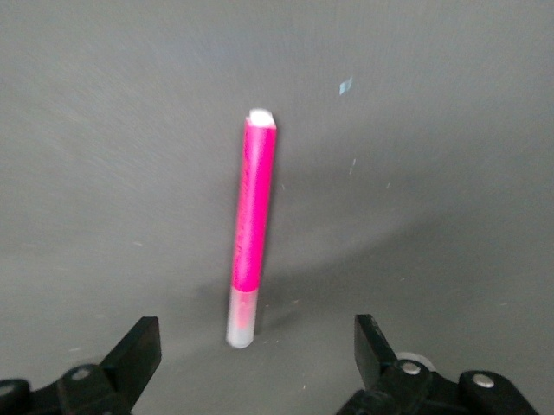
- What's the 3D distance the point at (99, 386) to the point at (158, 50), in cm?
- Just about 16.0 centimeters.
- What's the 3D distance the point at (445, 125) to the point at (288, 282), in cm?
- Just about 13.2 centimeters.
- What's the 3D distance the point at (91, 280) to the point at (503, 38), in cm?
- Just about 27.7 centimeters.
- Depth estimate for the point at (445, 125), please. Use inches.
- It's roughly 7.7 inches from the lens.
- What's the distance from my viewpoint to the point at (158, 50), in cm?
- Somewhere near 17.8 centimeters.
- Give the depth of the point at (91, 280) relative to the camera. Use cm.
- Looks like 19.9 centimeters.
